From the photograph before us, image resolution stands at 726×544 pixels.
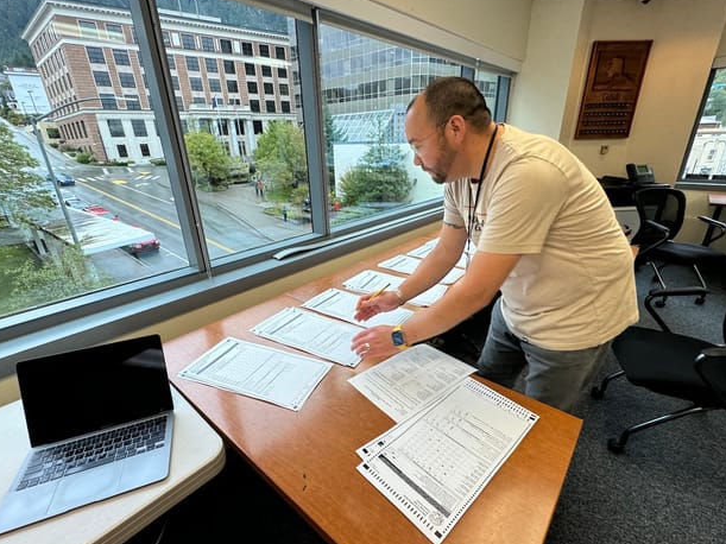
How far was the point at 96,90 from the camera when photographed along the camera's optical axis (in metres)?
1.28

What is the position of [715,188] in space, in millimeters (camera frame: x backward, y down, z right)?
(-3697, -887, 3784)

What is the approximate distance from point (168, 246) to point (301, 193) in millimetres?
828

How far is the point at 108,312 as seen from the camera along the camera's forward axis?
131 centimetres

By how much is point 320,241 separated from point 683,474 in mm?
2094

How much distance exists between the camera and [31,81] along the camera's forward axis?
1146 mm

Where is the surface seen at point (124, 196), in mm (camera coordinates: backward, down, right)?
(-1408, -310, -999)

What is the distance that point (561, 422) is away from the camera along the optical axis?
2.76ft

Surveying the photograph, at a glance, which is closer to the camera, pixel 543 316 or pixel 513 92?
pixel 543 316

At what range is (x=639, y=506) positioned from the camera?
1341mm

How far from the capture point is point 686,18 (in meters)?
3.40

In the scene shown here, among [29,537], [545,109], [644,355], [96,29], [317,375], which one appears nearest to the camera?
[29,537]

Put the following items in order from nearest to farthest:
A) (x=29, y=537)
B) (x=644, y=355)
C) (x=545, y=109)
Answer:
(x=29, y=537)
(x=644, y=355)
(x=545, y=109)

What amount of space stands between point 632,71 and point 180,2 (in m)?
4.29

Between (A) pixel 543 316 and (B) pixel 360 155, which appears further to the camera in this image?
(B) pixel 360 155

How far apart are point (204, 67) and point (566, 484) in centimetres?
243

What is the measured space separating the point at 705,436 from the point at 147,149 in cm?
291

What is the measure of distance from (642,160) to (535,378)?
4.15 m

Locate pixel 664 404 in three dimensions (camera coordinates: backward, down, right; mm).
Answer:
(-1855, 739, 1667)

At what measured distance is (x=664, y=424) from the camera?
1.73 meters

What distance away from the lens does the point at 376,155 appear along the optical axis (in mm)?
2685

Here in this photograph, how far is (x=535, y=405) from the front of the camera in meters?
0.90

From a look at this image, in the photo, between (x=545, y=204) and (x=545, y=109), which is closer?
(x=545, y=204)
